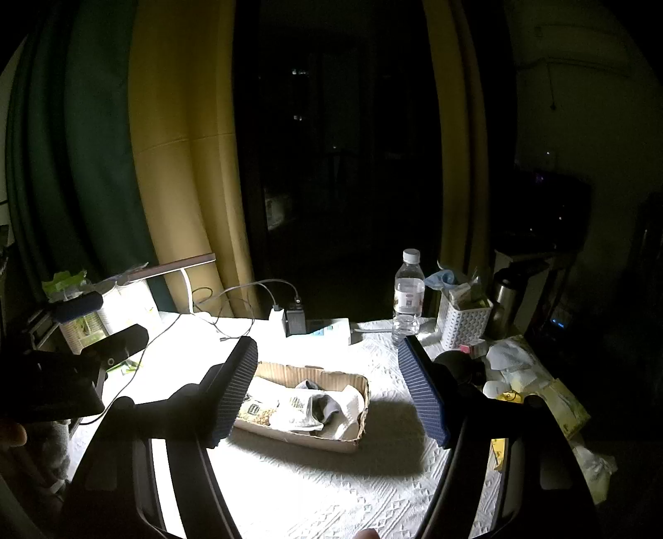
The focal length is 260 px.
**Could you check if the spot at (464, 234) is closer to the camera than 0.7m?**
No

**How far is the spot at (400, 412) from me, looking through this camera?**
Roughly 0.389m.

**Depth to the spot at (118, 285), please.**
Depth: 0.408m.

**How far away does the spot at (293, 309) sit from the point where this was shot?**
The spot at (293, 309) sits about 0.545m away.

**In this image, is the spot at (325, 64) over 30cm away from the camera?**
Yes

